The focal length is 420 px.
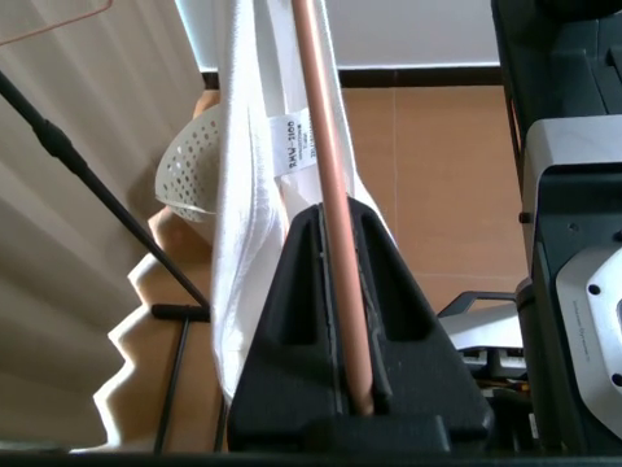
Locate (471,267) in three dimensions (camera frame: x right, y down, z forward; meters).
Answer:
(0.496, 0.106, 1.311)

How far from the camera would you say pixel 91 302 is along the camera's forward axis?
114.8cm

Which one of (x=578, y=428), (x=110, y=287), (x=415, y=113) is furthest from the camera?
(x=415, y=113)

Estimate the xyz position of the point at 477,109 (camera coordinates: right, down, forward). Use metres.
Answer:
(0.636, -0.475, 1.615)

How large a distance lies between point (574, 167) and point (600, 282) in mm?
100

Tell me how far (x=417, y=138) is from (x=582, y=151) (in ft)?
4.202

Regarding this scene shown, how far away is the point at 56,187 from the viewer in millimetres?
1015

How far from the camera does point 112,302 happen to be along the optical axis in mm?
1217

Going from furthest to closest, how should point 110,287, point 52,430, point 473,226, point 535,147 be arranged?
point 473,226
point 110,287
point 52,430
point 535,147

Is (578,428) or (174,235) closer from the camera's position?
(578,428)

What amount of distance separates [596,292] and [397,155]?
1299mm

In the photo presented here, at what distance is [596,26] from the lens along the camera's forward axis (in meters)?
0.411

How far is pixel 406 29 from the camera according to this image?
5.013 ft

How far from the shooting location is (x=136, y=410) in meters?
1.205

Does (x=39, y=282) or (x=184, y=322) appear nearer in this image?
(x=39, y=282)

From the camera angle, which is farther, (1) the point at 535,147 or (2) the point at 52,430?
(2) the point at 52,430

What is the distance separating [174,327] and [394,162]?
37.43 inches

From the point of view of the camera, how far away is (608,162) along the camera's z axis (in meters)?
0.344

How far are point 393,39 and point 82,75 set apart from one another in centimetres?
108.0

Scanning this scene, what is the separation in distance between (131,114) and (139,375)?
796 mm

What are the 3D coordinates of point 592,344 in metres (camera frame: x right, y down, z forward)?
(0.194, 0.076, 0.291)

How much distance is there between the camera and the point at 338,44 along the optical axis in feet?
5.256

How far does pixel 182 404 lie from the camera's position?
1.198 meters
